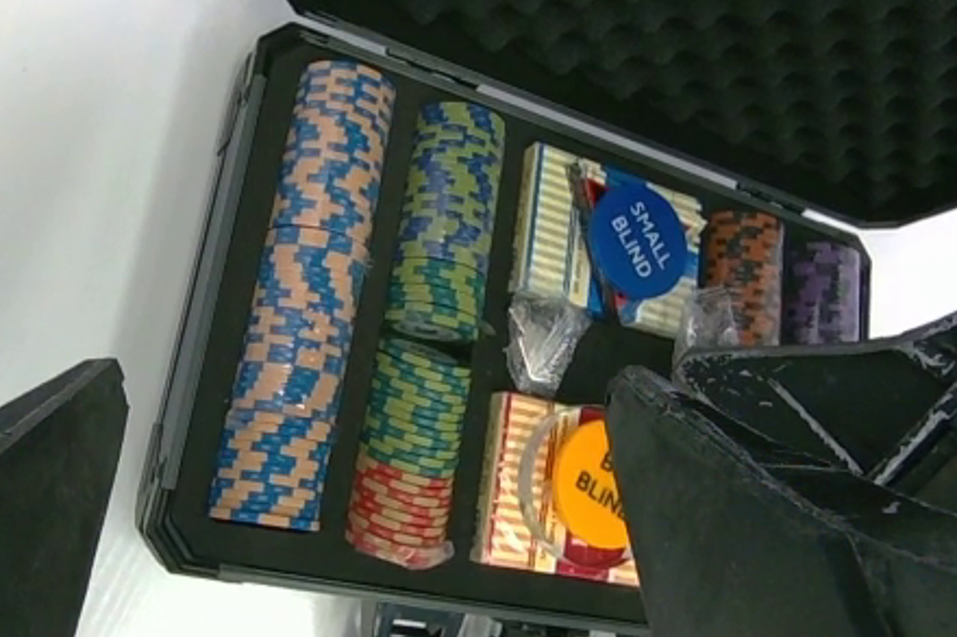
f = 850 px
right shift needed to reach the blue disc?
Yes
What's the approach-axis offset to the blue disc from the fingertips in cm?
Around 16.3 cm
